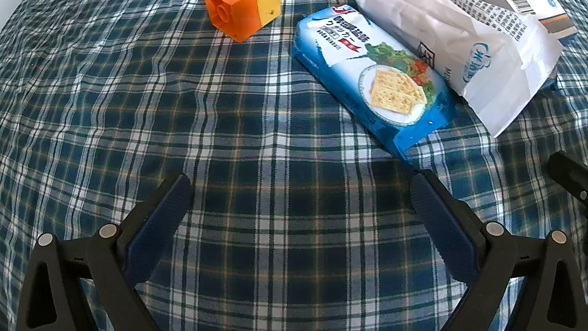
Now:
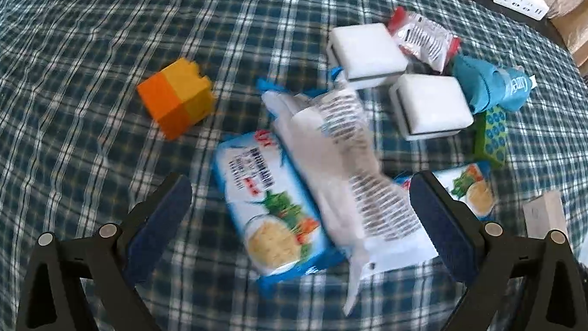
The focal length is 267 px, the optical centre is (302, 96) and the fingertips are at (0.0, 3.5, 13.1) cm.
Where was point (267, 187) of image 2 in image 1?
[364, 42]
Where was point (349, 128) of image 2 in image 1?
out of view
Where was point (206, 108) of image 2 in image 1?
[275, 9]
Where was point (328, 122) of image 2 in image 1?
out of view
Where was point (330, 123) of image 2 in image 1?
out of view
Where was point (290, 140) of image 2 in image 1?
out of view
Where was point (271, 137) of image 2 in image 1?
[348, 7]
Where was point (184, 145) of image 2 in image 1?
[256, 43]
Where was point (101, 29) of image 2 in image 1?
out of view
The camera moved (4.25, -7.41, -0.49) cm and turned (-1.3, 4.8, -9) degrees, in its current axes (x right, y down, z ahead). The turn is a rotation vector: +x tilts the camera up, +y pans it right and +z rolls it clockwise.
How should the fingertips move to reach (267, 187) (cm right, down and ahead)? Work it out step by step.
Same point in image 1: (364, 42)
Lens distortion: small
Corrected for the turn = (364, 42) rotated by (1.3, -4.8, 9) degrees = (349, 45)
Parallax in y = 45 - 187 = -142 px
Pixels from centre = 45 - 96 = -51 px
Depth = (focal length * move down - pixels from centre * move ahead) / parallax = (267 * (-7.41) - (-51) * (-0.49)) / (-142) = (-1978.47 - 24.99) / (-142) = -2003.46 / (-142) = 14.1 cm
Right of the camera: about -2.0 cm
Down from the camera: about 5.1 cm
From the fingertips = (right, down, depth) - fingertips = (-2.0, 5.1, 14.1) - (0.0, 3.5, 13.1) = (-2.0, 1.6, 1.0) cm
Would the fingertips close on that exact spot? no
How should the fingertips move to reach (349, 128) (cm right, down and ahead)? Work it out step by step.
Same point in image 1: out of view, so can't triangulate
Depth by eye: about 13.9 cm
Right of the camera = (x - centre x) * depth / focal length = (349 - 302) * 13.9 / 267 = 2.4 cm
Down from the camera = (y - centre y) * depth / focal length = (128 - 96) * 13.9 / 267 = 1.7 cm
From the fingertips = (right, down, depth) - fingertips = (2.4, 1.7, 13.9) - (0.0, 3.5, 13.1) = (2.4, -1.8, 0.8) cm
Would the fingertips close on that exact spot? maybe
